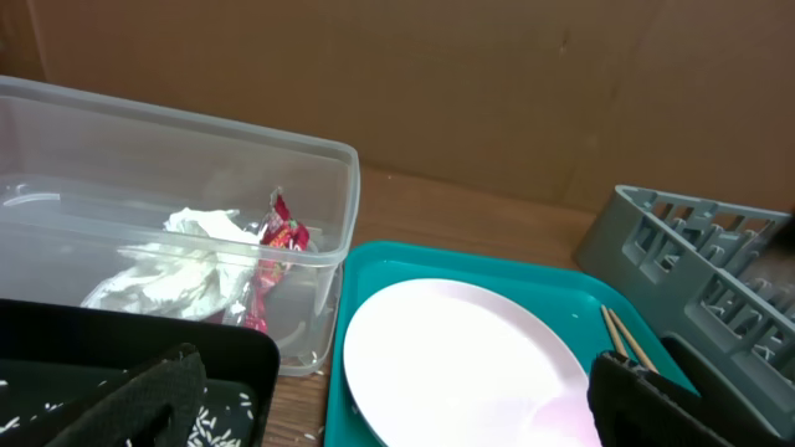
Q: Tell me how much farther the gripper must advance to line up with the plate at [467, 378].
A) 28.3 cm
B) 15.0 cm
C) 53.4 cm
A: B
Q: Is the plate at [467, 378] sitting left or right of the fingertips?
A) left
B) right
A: B
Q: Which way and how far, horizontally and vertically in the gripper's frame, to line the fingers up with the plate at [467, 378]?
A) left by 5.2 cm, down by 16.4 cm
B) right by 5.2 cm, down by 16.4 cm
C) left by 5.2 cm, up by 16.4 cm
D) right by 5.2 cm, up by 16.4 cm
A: B
